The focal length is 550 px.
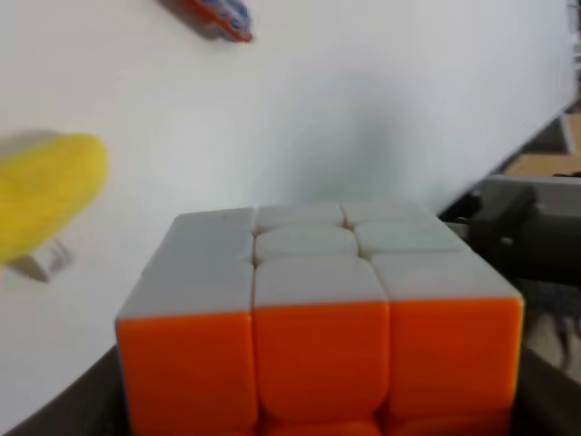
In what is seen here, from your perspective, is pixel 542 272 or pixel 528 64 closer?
pixel 542 272

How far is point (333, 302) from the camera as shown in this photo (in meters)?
0.072

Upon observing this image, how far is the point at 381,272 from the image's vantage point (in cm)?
8.1

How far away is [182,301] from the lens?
0.075 metres

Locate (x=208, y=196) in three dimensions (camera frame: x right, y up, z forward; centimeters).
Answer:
(-5.8, 1.5, 37.6)

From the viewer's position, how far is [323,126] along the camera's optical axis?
44.1 centimetres

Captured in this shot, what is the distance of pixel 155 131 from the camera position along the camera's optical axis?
1.132ft

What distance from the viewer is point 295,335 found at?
7.2 cm

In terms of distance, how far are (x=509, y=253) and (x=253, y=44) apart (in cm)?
28.4

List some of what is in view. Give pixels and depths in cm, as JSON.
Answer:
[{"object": "cube", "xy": [318, 318], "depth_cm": 7.2}]

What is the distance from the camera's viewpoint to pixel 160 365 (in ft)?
0.236

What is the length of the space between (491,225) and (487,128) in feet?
0.504

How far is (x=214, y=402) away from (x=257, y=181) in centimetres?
33.3

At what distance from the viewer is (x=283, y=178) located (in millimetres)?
419

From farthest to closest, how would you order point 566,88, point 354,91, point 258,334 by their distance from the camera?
point 566,88, point 354,91, point 258,334

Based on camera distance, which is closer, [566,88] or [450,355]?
[450,355]

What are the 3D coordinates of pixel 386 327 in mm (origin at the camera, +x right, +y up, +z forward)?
(12, -14, 72)
